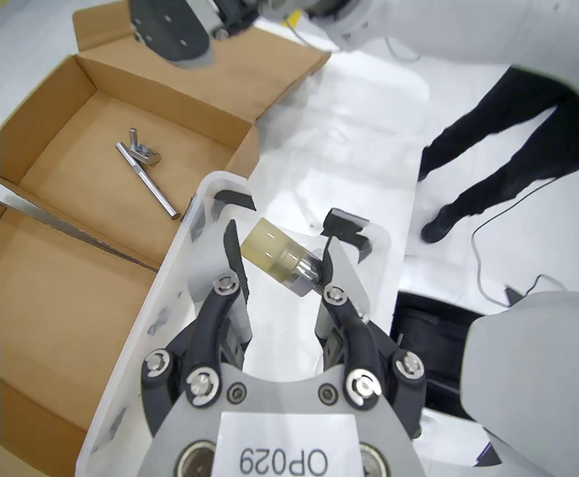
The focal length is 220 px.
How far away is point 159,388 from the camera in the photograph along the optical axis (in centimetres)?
6.3

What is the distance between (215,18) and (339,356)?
7.99 inches

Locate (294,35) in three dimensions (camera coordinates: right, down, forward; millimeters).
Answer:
(26, -417, 411)

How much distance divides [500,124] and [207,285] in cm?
108.0

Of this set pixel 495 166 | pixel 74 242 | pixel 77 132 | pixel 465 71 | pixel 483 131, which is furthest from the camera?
pixel 465 71

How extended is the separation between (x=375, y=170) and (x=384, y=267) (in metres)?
0.199

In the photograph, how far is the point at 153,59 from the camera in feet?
1.014

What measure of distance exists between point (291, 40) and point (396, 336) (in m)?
0.805

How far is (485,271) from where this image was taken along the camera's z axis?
1.087 metres

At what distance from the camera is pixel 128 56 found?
30.2 cm

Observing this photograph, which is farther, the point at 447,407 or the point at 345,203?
the point at 447,407

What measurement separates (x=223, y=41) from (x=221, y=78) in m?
0.142

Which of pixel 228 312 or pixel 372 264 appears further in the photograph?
pixel 372 264

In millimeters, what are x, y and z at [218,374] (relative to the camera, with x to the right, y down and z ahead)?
(-18, 37, 60)

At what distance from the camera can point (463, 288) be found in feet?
3.426

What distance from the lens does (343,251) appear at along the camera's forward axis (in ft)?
0.391

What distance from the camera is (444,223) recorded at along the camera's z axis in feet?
3.286

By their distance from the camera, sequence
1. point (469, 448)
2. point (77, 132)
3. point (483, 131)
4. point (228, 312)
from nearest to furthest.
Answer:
point (228, 312) < point (77, 132) < point (469, 448) < point (483, 131)

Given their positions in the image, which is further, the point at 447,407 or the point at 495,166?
the point at 495,166

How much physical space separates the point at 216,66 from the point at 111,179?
23.6 cm

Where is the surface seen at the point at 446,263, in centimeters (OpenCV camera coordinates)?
(84.2, 10.4, 107.4)

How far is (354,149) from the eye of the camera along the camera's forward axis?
356mm

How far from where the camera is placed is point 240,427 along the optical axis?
50mm
